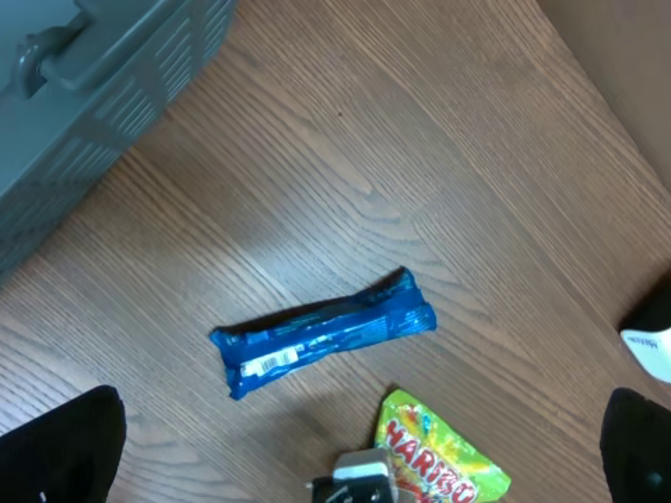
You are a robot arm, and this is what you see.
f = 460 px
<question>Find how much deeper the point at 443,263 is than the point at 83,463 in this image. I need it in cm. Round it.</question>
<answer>36 cm</answer>
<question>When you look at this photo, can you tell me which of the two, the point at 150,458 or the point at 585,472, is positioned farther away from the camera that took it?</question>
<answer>The point at 585,472</answer>
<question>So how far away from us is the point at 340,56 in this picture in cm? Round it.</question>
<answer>40 cm</answer>
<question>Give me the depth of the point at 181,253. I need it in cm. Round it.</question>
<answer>39 cm</answer>
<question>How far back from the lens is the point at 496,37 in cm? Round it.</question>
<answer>44 cm</answer>
